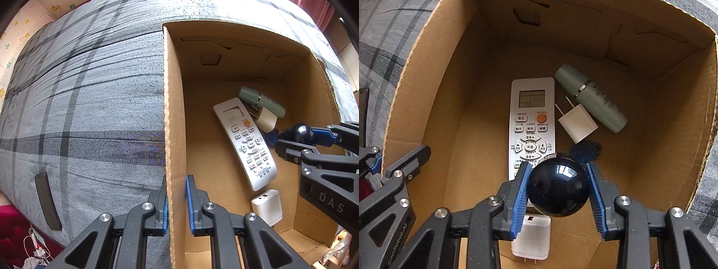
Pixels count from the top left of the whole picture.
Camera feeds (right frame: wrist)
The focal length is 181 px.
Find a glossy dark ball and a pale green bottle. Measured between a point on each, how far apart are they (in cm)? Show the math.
Glossy dark ball: at (558, 187), depth ≈ 9.2 cm
Pale green bottle: at (591, 98), depth ≈ 17.3 cm
Offset across the image ≈ 6.5 cm
Depth offset = 17.3 - 9.2 = 8.1 cm
Distance = sqrt(offset across the image^2 + depth offset^2) = sqrt(6.5^2 + 8.1^2) = 10.4 cm
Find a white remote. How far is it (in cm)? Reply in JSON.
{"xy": [531, 125], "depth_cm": 18.0}
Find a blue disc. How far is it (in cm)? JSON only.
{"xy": [587, 151], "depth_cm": 18.8}
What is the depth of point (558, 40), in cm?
18.4
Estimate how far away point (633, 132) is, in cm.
18.9
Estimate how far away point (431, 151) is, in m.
0.157
